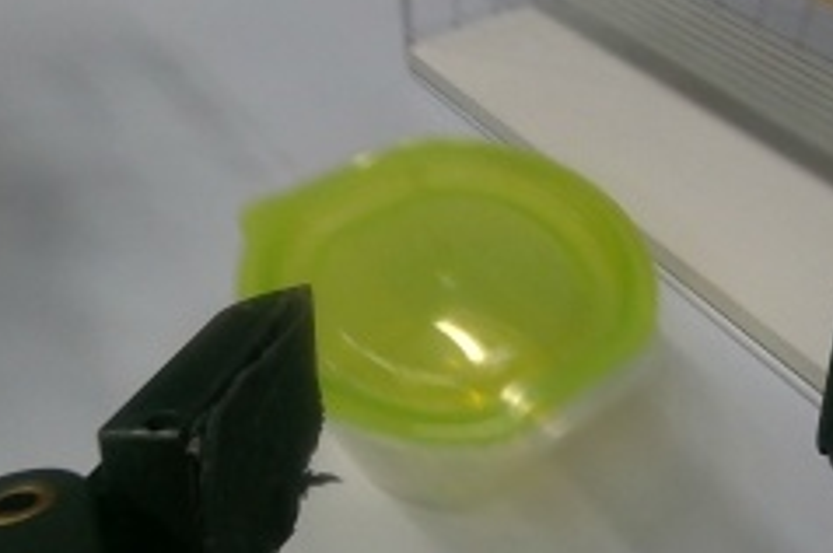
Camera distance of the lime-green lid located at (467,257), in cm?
~20.6 centimetres
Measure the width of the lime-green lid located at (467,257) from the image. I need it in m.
~0.102 metres
